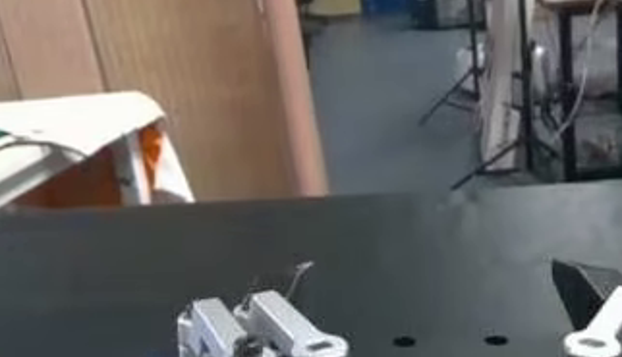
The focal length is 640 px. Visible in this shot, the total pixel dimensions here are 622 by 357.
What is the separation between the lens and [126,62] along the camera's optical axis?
87.78 inches

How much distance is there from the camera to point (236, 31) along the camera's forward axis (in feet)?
7.469

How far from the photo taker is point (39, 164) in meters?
1.147

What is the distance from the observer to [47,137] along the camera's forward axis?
1.182 m

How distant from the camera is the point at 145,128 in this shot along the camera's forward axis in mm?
1491

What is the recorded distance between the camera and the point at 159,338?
529mm

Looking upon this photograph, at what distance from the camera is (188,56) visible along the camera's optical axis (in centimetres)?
226.2

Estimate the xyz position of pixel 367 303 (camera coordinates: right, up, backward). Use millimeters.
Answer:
(47, -100, -518)

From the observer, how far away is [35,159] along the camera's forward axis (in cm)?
113.4

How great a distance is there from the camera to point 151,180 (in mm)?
1538

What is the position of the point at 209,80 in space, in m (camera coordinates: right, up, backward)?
(-0.350, 0.351, -2.302)
